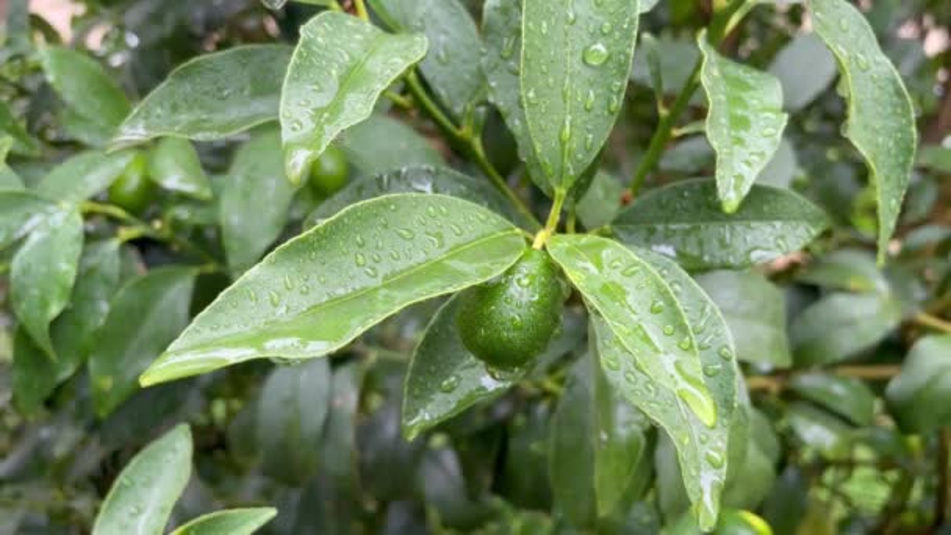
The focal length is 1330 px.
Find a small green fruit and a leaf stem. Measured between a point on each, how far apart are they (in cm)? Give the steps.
Small green fruit: at (513, 313), depth: about 25.1 cm
Leaf stem: at (551, 219), depth: about 27.4 cm
Difference in the image plane: about 2.0 cm
Depth difference = 27.4 - 25.1 = 2.3 cm
Straight-line distance = sqrt(difference in the image plane^2 + depth difference^2) = sqrt(2.0^2 + 2.3^2) = 3.0 cm
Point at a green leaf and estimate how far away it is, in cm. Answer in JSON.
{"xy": [344, 282], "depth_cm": 23.6}
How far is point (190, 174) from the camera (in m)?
0.35
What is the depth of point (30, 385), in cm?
35.1
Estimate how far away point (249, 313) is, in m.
0.23
